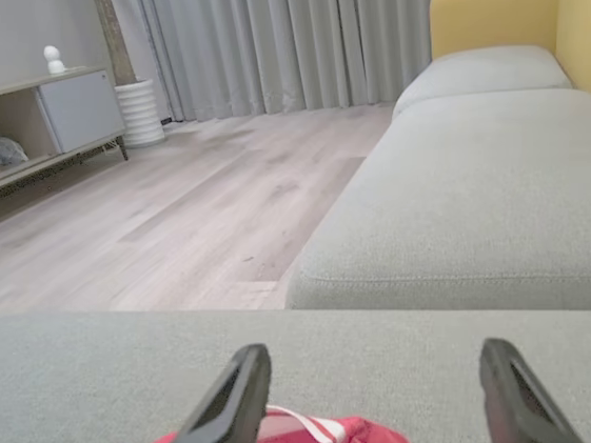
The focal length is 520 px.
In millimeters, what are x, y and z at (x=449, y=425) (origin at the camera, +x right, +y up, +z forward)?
(95, -126, 299)

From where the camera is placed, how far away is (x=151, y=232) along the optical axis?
1994 millimetres

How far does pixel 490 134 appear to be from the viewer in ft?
3.416

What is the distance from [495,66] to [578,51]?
0.988 ft

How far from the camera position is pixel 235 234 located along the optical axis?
182.5cm

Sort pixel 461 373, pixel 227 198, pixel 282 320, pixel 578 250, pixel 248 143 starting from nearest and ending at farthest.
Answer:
1. pixel 461 373
2. pixel 282 320
3. pixel 578 250
4. pixel 227 198
5. pixel 248 143

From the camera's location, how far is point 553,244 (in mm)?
583

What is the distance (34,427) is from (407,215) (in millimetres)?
497

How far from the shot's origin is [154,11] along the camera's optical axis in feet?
13.240

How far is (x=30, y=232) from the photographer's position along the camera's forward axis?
7.353 ft

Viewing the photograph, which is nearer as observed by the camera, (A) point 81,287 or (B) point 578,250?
(B) point 578,250

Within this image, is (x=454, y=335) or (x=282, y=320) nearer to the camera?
(x=454, y=335)

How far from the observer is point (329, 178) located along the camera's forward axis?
224.9 centimetres

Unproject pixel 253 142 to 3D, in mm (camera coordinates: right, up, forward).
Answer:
(-228, 432, 3139)

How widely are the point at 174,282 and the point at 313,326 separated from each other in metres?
1.137

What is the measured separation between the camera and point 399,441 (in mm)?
244

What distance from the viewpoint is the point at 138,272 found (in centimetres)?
166.9

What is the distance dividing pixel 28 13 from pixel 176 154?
99.7 cm

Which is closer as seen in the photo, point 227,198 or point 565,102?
point 565,102

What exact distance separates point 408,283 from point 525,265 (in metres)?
0.136

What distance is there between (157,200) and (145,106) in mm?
1315

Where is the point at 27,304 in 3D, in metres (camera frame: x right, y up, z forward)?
(-0.763, -0.245, 1.580)

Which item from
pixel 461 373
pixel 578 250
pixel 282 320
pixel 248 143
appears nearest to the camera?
pixel 461 373
